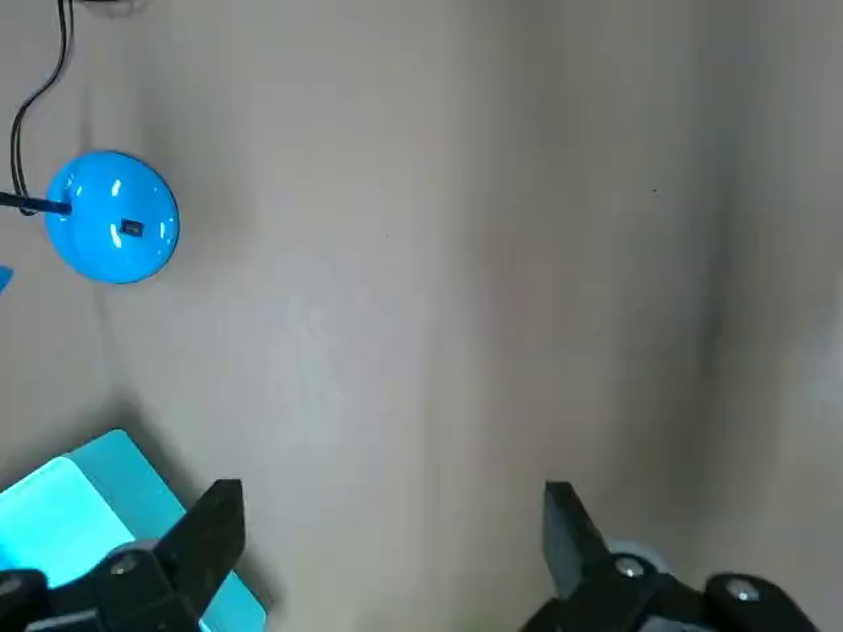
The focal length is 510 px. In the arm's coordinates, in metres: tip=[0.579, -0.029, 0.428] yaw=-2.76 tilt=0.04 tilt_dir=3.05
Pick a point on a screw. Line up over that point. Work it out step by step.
Screw: pixel (742, 589)
Spot straight below the gripper: (408, 312)
Gap right in the image ~ 0.063 m
Gap up in the image ~ 0.014 m (measured in the arm's xy plane; from this camera angle, the point appears below the landing spot)
Image right, in the arm's axes = (cos(yaw), sin(yaw)) = (cos(-2.76), sin(-2.76)) = (-0.928, -0.372)
Image up, in the arm's axes = (-sin(yaw), cos(yaw)) = (0.372, -0.928)
Move = gap right * image right + gap up * image up = 0.063 * (-0.928, -0.372) + 0.014 * (0.372, -0.928) = (-0.053, -0.036) m
Target = tip + move = (0.579, -0.029) + (-0.053, -0.036) = (0.526, -0.065) m
Distance to move = sqrt((-0.053)**2 + (-0.036)**2) = 0.064 m
Lined up before the move (within 0.02 m)? 0.064 >= 0.02, so no
